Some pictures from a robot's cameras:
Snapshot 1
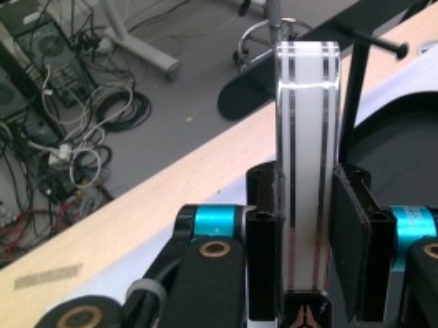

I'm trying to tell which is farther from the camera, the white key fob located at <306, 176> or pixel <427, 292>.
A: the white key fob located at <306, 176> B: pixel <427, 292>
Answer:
A
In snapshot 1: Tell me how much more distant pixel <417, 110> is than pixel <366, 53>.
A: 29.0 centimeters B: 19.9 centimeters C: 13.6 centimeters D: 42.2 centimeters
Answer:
C
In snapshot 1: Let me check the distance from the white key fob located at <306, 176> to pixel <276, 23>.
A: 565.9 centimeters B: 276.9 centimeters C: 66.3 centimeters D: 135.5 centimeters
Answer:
D
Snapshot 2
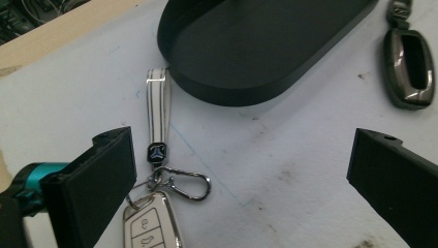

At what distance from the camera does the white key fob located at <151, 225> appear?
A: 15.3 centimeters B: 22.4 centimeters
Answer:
A
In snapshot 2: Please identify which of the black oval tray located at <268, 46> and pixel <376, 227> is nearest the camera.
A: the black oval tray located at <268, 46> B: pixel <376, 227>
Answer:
B
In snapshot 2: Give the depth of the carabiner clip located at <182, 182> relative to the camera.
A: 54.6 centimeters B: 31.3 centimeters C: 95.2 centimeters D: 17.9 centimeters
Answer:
D
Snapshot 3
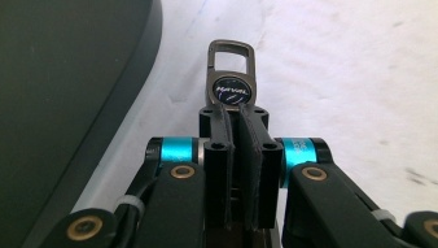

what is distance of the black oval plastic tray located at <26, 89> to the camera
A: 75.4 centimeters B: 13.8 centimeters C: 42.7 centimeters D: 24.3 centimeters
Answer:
B
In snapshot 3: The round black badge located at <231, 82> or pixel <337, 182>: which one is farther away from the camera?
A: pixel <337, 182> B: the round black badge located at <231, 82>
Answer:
B
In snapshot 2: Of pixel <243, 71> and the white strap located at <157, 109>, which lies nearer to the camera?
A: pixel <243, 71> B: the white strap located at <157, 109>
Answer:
B
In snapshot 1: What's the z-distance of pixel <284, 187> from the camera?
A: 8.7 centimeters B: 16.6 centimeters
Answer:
A
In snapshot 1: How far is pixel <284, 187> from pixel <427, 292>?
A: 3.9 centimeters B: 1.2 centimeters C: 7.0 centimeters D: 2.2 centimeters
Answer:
A
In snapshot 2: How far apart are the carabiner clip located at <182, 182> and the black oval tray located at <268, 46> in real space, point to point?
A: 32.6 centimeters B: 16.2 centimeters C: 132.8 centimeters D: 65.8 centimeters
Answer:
B
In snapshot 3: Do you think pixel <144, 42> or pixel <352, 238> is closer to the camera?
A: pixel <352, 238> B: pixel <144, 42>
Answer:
A
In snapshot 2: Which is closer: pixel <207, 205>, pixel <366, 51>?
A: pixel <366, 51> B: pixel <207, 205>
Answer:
B
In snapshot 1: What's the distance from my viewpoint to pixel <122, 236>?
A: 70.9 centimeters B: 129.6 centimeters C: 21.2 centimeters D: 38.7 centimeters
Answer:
D
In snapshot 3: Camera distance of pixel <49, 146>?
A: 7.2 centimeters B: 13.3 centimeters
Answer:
B
